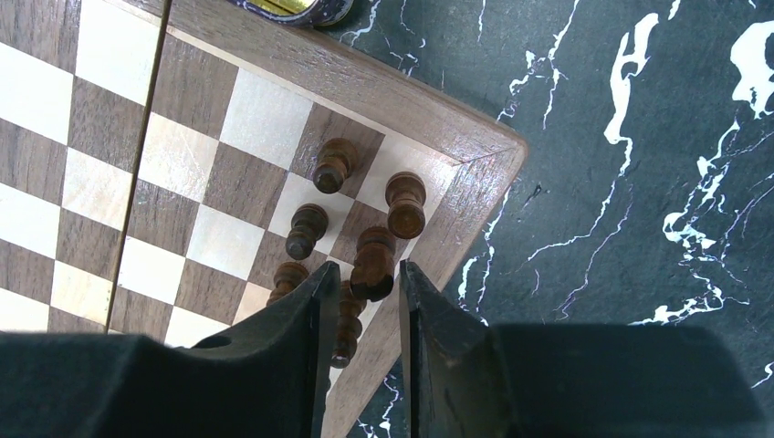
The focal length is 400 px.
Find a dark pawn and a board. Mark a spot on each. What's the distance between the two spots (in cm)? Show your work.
Dark pawn: at (310, 218), depth ≈ 16.3 cm
Board: at (259, 90), depth ≈ 14.9 cm
Offset in the image plane ≈ 5.1 cm
Depth offset = 16.3 - 14.9 = 1.4 cm
Total distance = sqrt(offset in the image plane^2 + depth offset^2) = sqrt(5.1^2 + 1.4^2) = 5.3 cm
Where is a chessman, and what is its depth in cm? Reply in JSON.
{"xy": [369, 283], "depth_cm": 14.3}
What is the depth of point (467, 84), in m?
0.169
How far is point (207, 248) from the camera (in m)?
0.181
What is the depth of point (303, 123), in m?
0.154
